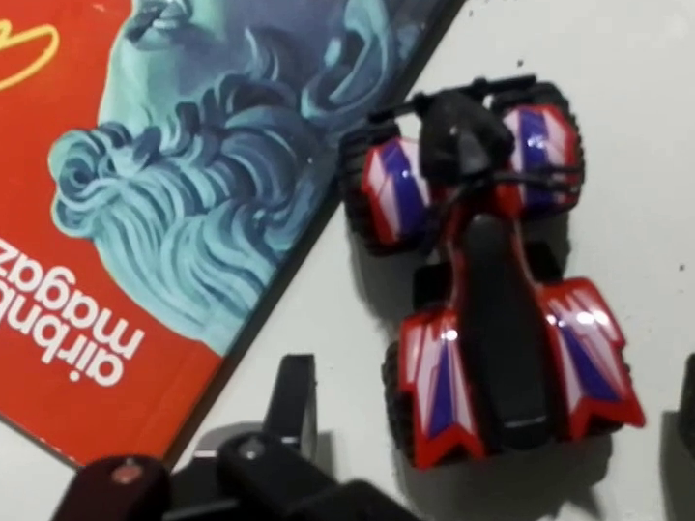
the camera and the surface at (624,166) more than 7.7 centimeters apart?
Yes.
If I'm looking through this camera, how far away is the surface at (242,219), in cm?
17.9
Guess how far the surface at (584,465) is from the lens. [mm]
175
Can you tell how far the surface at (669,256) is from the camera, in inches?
6.9
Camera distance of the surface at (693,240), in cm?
17.4
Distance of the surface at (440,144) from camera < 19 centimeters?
Yes.
